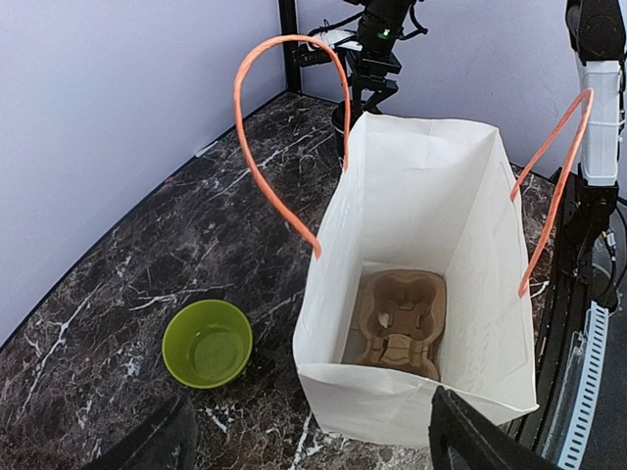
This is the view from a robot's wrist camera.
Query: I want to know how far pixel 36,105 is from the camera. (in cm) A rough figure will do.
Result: The distance from the camera to pixel 36,105 is 37 centimeters.
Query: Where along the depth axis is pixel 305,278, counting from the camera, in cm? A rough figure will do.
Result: The range from the camera to pixel 305,278 is 47 centimeters.
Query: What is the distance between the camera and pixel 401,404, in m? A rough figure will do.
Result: Looking through the camera, pixel 401,404 is about 0.15 meters away.
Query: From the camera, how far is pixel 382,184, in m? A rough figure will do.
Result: From the lens, pixel 382,184 is about 0.31 meters away.
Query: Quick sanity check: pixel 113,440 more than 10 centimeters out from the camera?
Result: yes
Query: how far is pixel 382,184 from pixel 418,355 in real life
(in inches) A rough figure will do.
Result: The straight-line distance between pixel 418,355 and pixel 382,184 is 8 inches.
